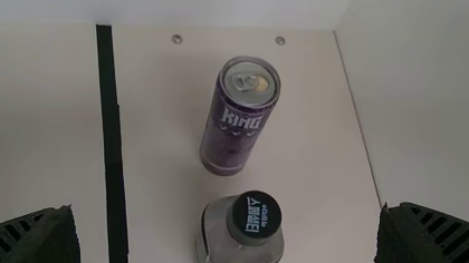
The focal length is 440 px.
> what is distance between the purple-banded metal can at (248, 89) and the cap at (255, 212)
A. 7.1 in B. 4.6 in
B
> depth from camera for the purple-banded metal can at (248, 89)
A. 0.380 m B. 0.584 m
A
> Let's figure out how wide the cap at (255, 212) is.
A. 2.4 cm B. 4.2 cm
B
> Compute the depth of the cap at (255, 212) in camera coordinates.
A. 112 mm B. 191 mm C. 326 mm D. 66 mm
C
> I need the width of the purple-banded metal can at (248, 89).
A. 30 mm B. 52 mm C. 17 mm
B
